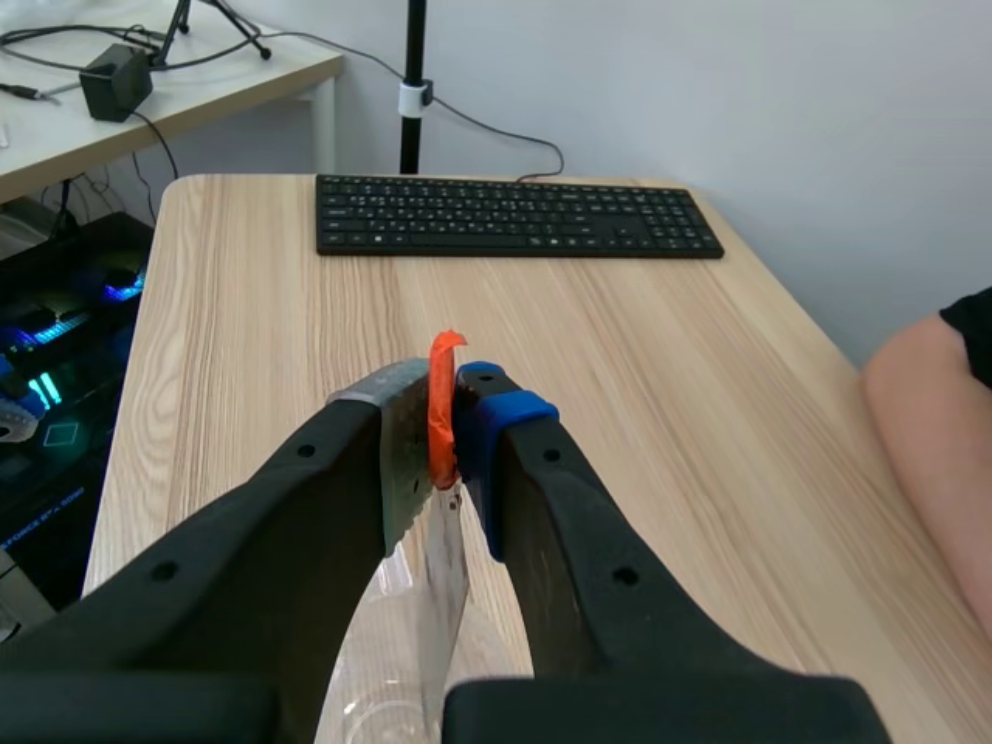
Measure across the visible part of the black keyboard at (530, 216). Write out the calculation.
True size ≈ 41.2 cm
Endpoints: (316, 215), (704, 218)
Apparent size = √((704 − 316)² + (218 − 215)²) = 388 px
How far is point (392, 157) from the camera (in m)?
0.939
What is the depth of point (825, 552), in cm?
40.5
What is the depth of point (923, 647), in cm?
36.7
